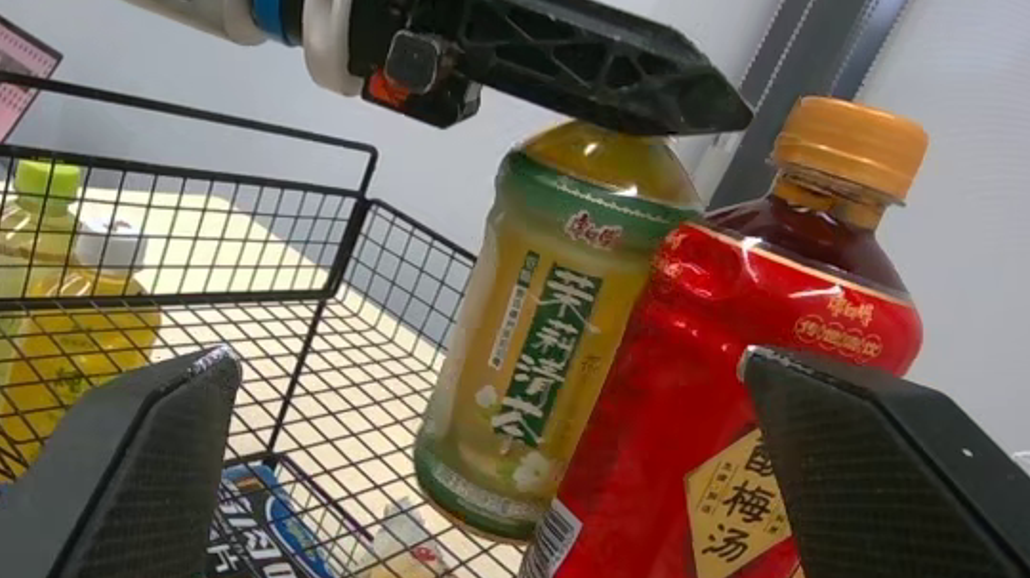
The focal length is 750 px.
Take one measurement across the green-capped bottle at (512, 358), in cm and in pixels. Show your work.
True size ≈ 12.5 cm
Endpoints: (437, 505), (627, 135)
Size in pixels = sqrt((627 - 437)^2 + (505 - 135)^2) = 416 px
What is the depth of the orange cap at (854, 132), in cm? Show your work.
True size ≈ 1.5 cm
Endpoints: (842, 175), (862, 106)
Size in pixels = sqrt((862 - 842)^2 + (175 - 106)^2) = 72 px
Distance from the camera = focal length * true size / size in pixels = 750 * 1.5 / 72 = 15.6 cm
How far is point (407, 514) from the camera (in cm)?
33.3
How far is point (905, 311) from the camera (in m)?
0.150
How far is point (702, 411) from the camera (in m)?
0.161
